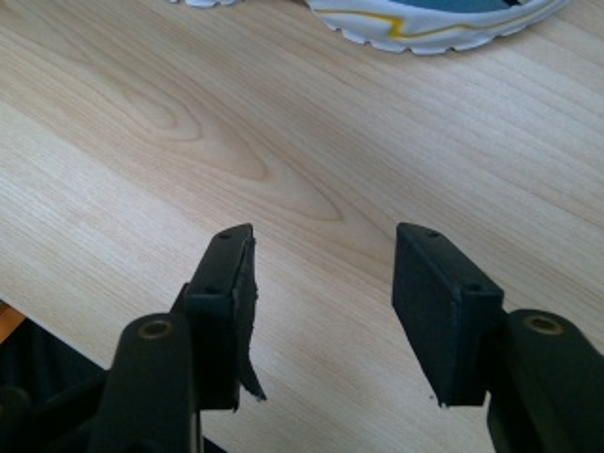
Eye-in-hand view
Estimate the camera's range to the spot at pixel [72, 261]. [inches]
7.6 in
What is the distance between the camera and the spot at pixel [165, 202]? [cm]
19.3 cm
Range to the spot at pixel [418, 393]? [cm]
18.6 cm
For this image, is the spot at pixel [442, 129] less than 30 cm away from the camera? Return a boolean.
true
